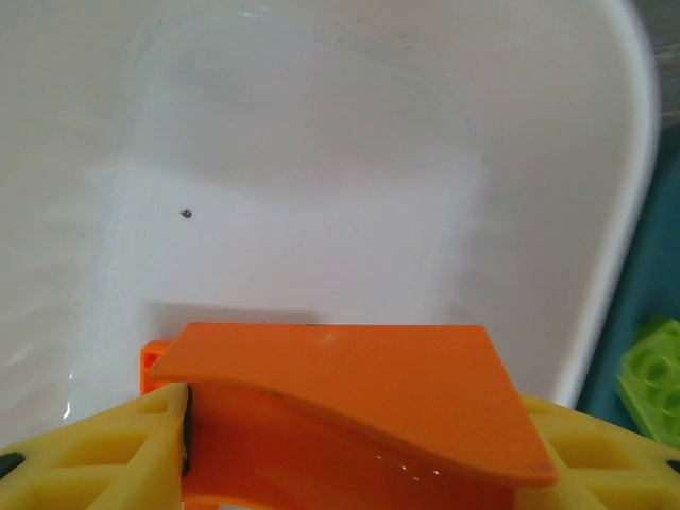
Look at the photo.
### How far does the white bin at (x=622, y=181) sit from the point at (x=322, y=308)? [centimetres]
10.4 cm.

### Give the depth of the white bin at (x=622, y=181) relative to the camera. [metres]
0.103 m.

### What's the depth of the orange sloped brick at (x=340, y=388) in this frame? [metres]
0.070 m.

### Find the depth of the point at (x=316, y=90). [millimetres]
148 mm.

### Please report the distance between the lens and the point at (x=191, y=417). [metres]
0.076 m.

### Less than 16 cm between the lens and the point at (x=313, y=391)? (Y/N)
Y.

